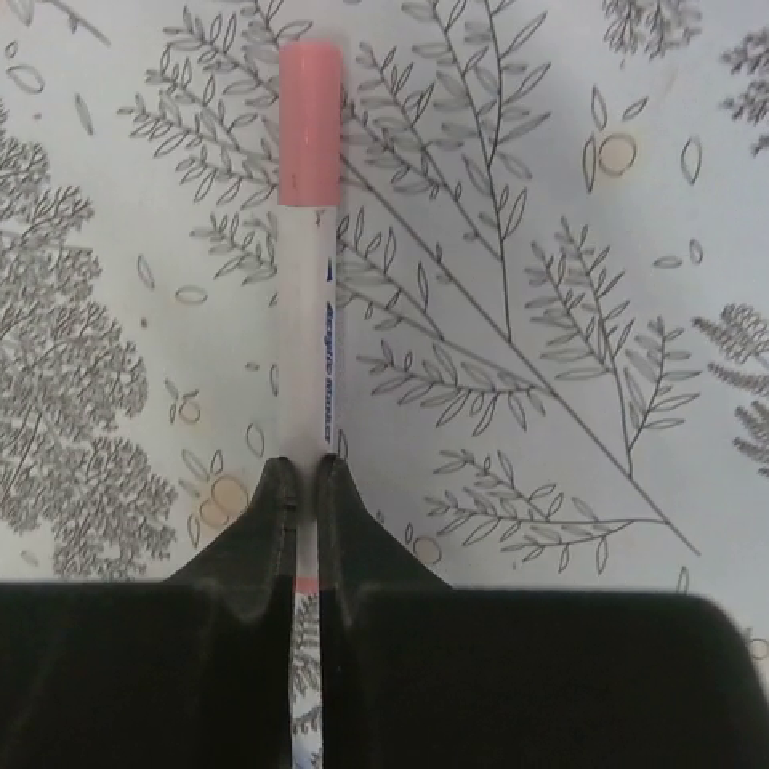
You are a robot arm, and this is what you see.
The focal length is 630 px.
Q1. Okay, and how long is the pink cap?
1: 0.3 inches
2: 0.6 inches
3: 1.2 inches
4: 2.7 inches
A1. 3

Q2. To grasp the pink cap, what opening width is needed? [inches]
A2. 0.5 inches

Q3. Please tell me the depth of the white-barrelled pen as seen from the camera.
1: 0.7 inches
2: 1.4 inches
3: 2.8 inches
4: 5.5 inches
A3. 4

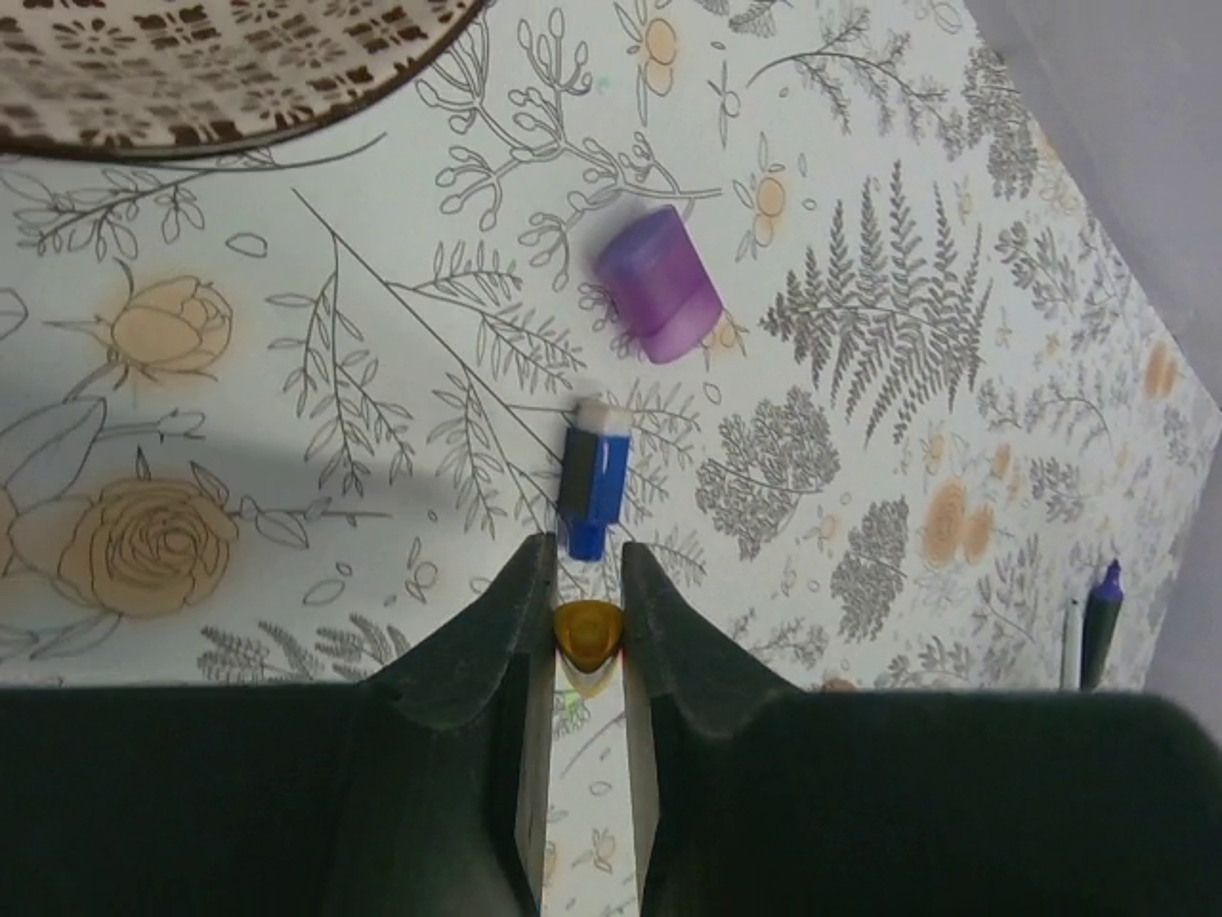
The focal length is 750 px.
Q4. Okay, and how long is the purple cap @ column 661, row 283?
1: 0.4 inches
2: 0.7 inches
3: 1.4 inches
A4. 3

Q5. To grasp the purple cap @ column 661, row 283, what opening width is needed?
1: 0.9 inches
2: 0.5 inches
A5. 1

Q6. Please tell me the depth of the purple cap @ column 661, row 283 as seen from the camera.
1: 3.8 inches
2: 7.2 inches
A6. 2

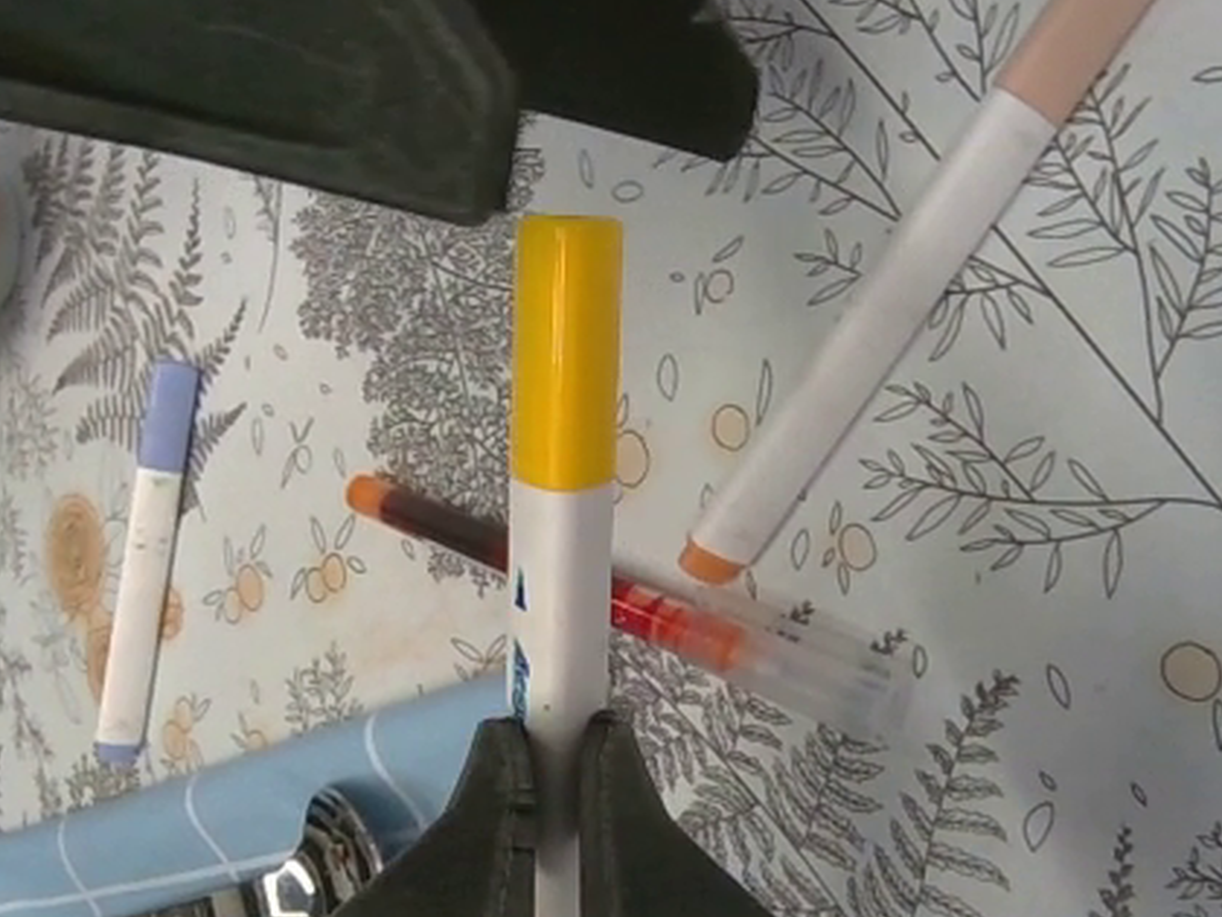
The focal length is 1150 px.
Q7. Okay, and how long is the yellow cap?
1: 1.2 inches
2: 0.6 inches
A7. 1

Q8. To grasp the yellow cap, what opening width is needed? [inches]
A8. 0.5 inches

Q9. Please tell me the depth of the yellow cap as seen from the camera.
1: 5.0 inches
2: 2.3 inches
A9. 1

